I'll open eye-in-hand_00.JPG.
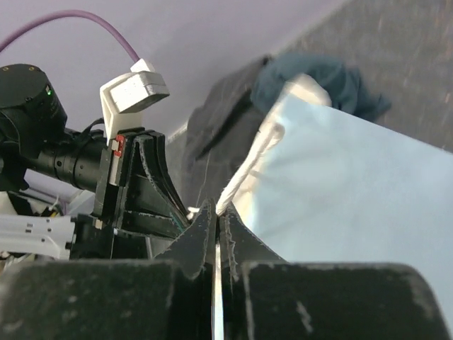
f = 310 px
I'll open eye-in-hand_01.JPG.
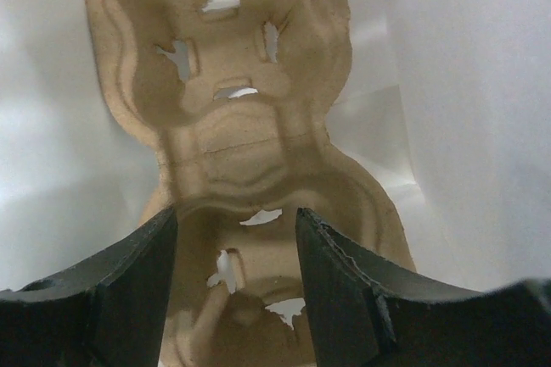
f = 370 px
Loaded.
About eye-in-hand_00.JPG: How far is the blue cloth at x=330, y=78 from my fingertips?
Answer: 0.340 m.
